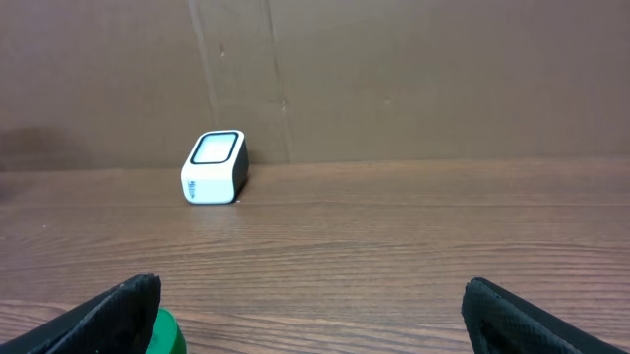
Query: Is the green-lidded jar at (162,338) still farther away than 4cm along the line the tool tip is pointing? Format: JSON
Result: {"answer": true}
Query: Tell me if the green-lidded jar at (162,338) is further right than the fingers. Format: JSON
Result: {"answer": false}
